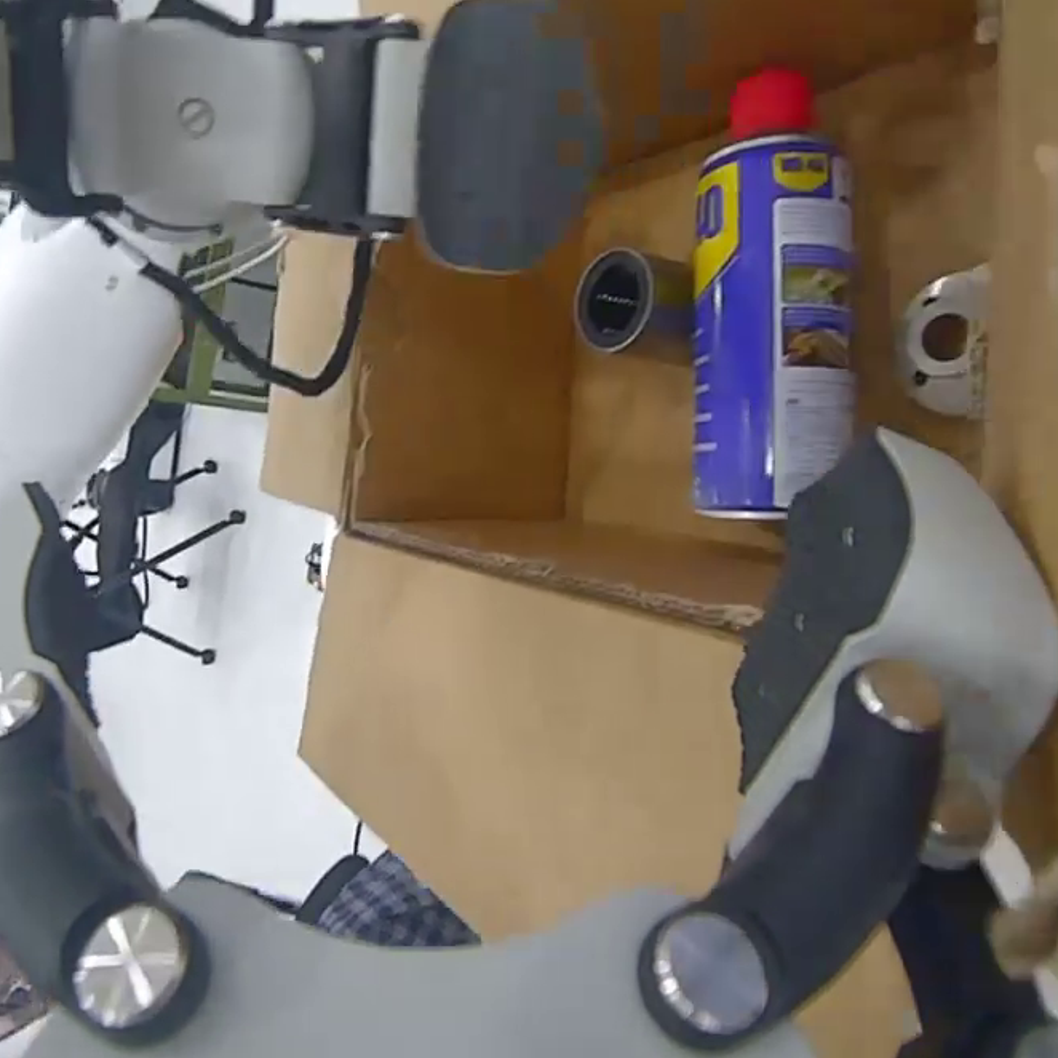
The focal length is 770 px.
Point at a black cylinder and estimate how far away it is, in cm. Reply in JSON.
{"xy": [616, 299], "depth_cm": 38.2}
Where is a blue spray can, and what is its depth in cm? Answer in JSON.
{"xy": [775, 331], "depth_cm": 30.8}
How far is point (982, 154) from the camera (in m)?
0.291
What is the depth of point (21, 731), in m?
0.076
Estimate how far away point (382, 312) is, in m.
0.412
